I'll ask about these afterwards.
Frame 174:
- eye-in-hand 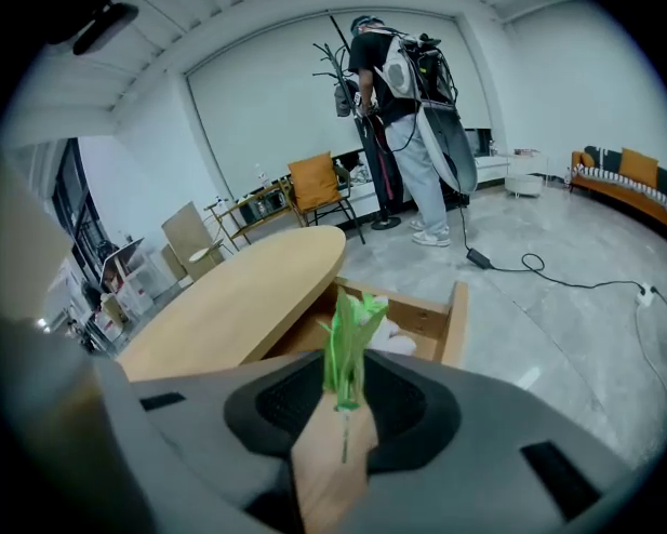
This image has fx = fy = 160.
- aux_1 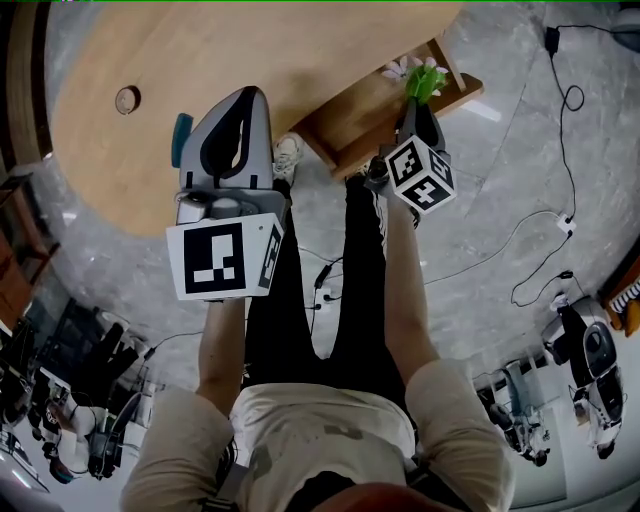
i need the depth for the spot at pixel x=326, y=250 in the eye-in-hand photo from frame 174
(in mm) 273 mm
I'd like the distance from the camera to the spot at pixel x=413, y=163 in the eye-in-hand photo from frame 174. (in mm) 711 mm
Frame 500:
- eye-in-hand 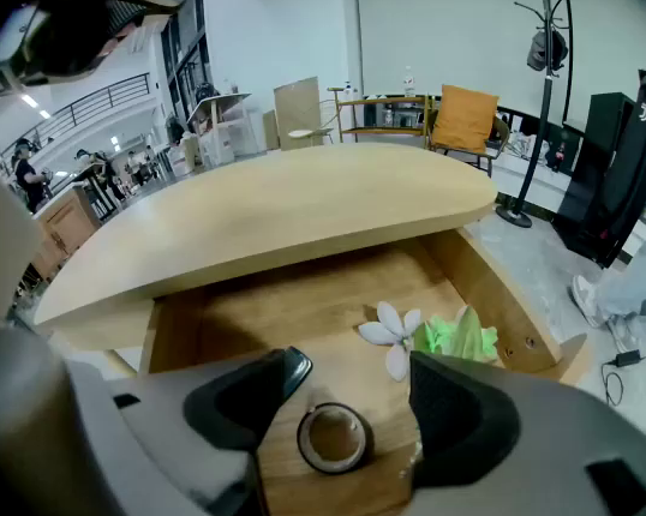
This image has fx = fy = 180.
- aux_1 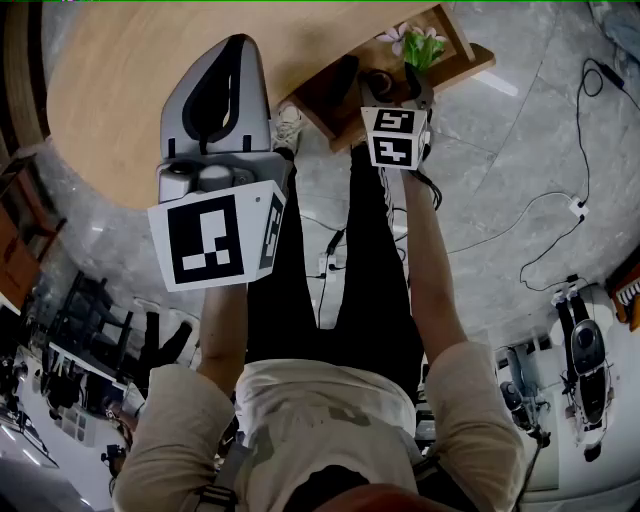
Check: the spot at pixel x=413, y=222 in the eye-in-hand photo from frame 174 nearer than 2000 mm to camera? yes
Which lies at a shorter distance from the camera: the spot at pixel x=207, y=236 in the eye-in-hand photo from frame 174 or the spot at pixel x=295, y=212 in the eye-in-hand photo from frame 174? the spot at pixel x=295, y=212 in the eye-in-hand photo from frame 174
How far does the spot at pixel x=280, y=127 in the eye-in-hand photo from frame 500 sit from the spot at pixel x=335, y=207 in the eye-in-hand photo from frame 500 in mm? 2298 mm
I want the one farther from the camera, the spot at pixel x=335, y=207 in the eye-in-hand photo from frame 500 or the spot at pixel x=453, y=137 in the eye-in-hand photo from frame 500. the spot at pixel x=453, y=137 in the eye-in-hand photo from frame 500
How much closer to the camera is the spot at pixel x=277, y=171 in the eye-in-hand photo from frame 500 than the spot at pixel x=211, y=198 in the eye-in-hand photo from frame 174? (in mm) 1108 mm
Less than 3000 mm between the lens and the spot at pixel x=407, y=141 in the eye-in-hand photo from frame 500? yes
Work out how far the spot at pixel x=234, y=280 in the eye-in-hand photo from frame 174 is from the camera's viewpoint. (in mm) 321 mm
